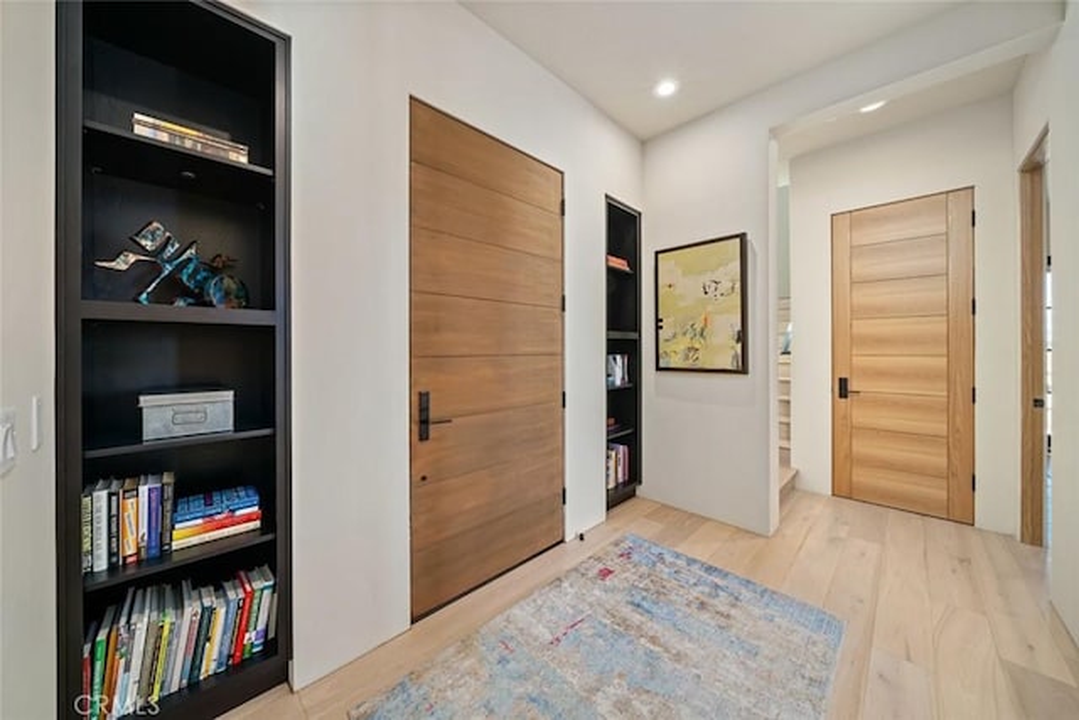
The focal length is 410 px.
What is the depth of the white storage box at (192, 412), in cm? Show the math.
Opposite edges: (141, 417), (234, 407)
True size ≈ 30.1 cm
Size in pixels = √((234 - 141)² + (417 - 407)²) = 94 px
Distance = focal length · true size / size in pixels = 410 · 30.1 / 94 = 131.3 cm
